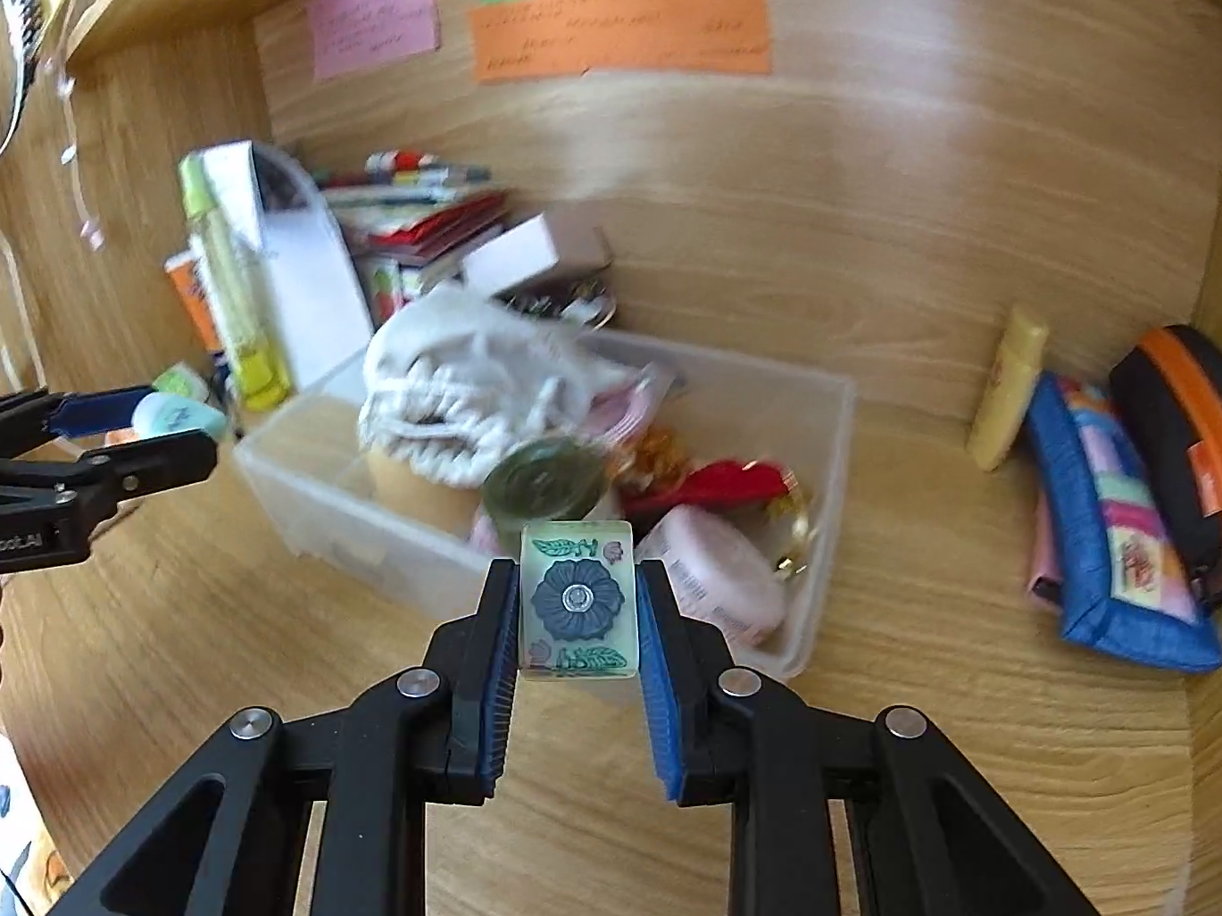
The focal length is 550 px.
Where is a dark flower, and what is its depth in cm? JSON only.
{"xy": [577, 600], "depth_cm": 11.4}
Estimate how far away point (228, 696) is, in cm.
20.7
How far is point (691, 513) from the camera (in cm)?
20.6
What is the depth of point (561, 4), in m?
0.277
